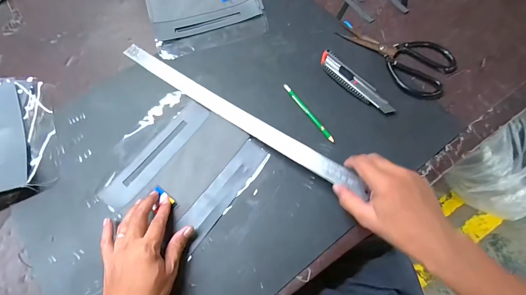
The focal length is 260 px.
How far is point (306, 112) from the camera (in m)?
0.46
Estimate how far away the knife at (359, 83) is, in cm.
47.5
